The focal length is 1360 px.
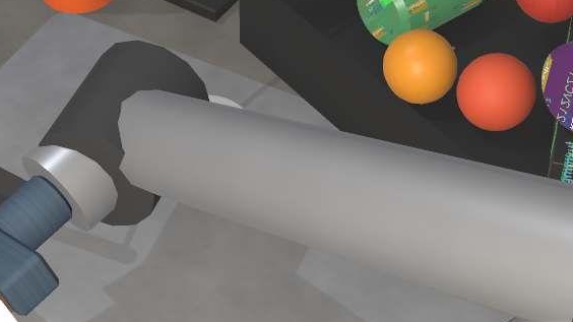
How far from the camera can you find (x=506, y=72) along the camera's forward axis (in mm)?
1141

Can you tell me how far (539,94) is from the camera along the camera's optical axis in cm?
121.7

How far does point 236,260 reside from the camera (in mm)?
1085

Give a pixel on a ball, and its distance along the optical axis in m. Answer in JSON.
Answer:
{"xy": [496, 91], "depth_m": 1.138}

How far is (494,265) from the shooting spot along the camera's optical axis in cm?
66.6

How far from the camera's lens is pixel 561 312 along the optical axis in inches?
25.18

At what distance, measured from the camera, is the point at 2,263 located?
2.979ft

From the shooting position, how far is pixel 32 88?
4.000 ft

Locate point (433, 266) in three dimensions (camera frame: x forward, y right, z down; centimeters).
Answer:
(70.4, 7.6, 5.5)

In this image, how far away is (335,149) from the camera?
2.565 feet

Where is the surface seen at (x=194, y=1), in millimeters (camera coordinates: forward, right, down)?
(1283, -87, -151)
